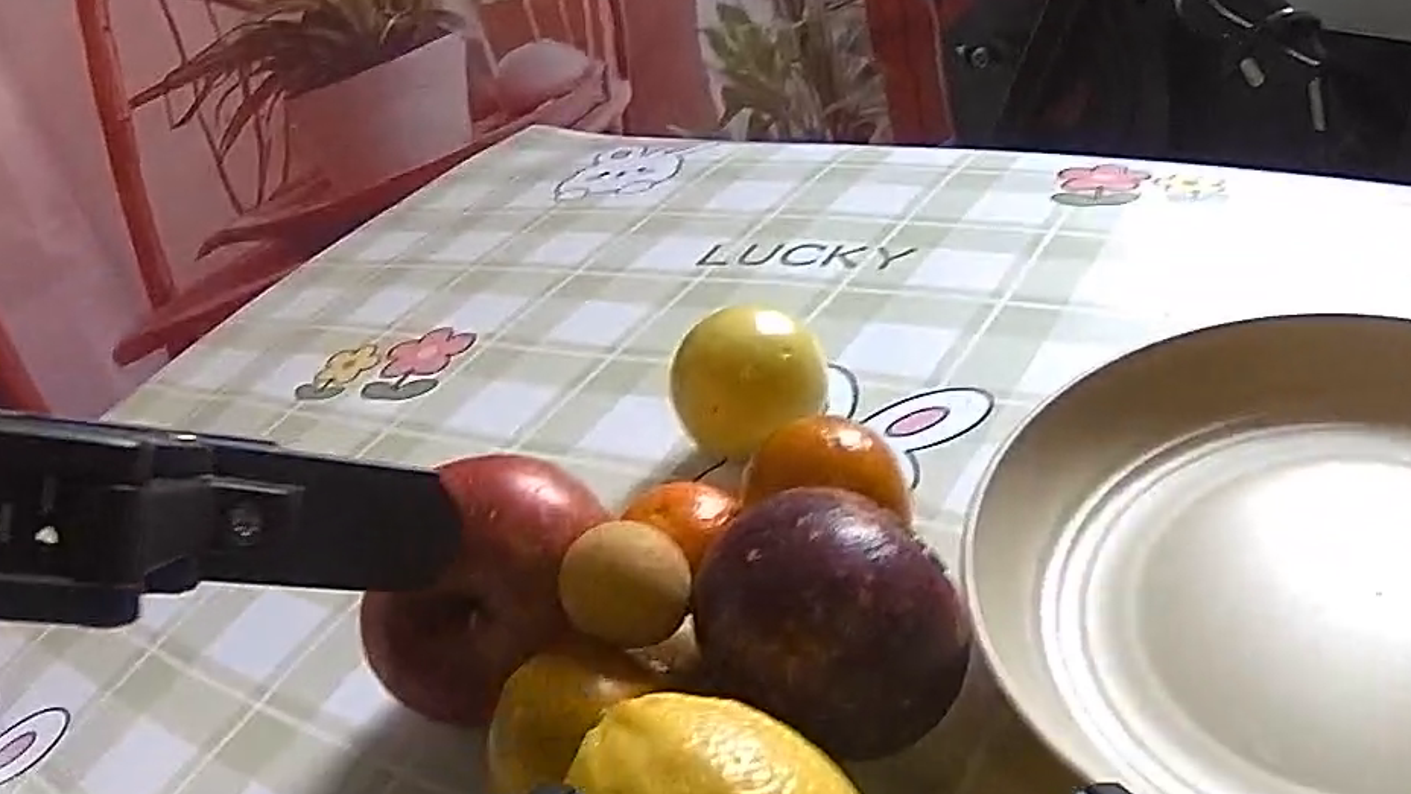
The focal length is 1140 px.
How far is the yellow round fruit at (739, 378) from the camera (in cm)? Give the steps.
Real span: about 4.5 cm
Endpoints: (678, 415), (811, 335)
Span in the image = sqrt((811 - 678)^2 + (415 - 335)^2) = 155 px
Depth = focal length * real span / span in the image = 1140 * 4.5 / 155 = 33.1 cm
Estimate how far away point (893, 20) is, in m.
1.178
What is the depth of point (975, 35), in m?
1.298
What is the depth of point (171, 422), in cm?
45.0
